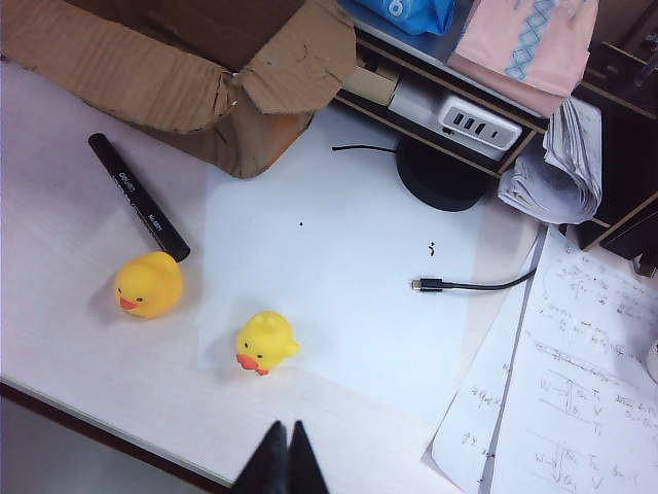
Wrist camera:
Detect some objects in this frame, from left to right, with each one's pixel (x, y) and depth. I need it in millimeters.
1. yellow rubber duck: [149, 284], 318 mm
2. black marker pen: [168, 238], 367 mm
3. cardboard box: [230, 84], 304 mm
4. yellow rubber duck: [266, 339], 309 mm
5. cardboard box: [375, 78], 459 mm
6. white power strip: [416, 99], 471 mm
7. black USB cable: [424, 284], 418 mm
8. black round base: [441, 181], 477 mm
9. handwritten paper sheet: [461, 445], 353 mm
10. pink bag: [535, 54], 384 mm
11. handwritten paper sheet: [580, 416], 394 mm

